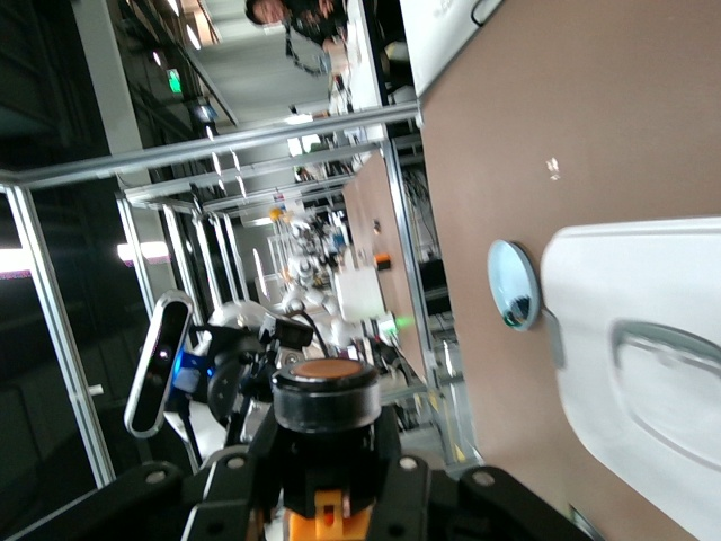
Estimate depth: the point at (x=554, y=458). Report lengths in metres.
0.896
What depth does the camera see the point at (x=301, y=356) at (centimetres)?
40.2
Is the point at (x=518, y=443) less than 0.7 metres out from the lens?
No.
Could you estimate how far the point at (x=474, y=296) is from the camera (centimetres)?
118.5
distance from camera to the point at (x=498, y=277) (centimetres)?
93.8
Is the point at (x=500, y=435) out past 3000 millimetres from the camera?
No.
